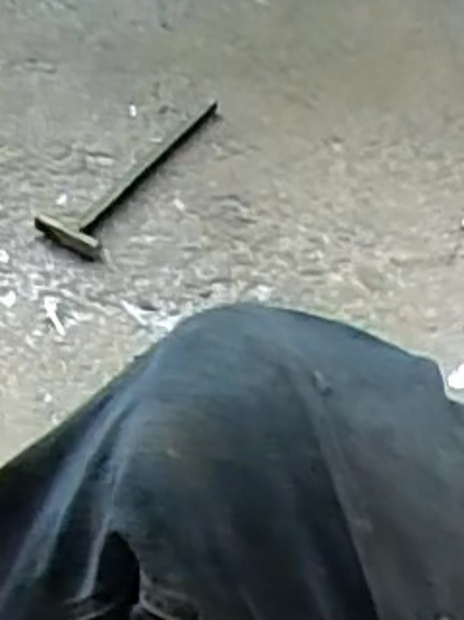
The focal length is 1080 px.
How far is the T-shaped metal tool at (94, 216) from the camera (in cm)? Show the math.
Edge pixels: (34, 226), (218, 107)
True size parallel to the image plane ≈ 26.4 cm
Size in pixels = √((218 − 34)² + (226 − 107)²) = 219 px
Distance = focal length × true size / size in pixels = 1080 × 26.4 / 219 = 130.2 cm
